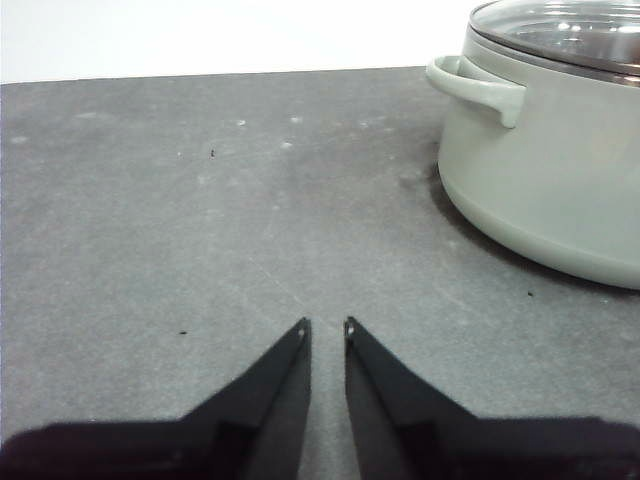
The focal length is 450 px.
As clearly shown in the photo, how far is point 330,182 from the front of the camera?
414 mm

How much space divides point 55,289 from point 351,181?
24.7 cm

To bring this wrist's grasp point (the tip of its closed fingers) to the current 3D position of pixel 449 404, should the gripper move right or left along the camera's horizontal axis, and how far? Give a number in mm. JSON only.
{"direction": "right", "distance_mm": 22}

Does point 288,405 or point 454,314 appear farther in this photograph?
point 454,314

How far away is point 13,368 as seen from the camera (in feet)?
0.800

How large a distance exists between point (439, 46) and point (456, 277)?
549 mm

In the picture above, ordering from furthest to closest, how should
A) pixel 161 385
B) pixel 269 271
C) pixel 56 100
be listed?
pixel 56 100 → pixel 269 271 → pixel 161 385

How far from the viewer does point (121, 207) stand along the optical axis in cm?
37.5

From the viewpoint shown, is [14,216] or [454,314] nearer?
[454,314]

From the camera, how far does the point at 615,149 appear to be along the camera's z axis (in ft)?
0.759

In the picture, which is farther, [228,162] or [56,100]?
[56,100]

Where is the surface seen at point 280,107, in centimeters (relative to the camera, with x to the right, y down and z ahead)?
(-5.9, -16.8, 57.3)

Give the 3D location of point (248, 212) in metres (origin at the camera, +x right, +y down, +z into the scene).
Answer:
(-0.065, -0.023, 0.371)

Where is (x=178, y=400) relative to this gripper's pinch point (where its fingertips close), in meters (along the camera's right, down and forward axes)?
(-0.075, 0.053, 0.096)

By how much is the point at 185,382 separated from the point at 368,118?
1.306 feet

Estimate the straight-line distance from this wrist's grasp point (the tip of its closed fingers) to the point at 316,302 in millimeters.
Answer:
154

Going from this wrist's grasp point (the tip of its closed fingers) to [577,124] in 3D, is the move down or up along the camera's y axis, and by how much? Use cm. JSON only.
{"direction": "up", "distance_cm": 8.8}

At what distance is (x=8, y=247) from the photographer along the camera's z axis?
0.331m

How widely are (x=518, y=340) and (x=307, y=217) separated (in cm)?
18.0

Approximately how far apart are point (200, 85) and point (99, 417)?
0.522 m

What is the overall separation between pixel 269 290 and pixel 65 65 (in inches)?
22.53

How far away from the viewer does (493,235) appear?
0.312 meters

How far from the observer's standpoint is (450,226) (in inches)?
14.04

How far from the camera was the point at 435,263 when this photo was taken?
319 mm

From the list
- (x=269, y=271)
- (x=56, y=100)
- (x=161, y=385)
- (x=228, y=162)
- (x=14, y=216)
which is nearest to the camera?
(x=161, y=385)

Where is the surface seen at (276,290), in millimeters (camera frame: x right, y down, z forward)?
(-33, 32, 295)

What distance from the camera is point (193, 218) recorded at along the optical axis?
14.31 inches
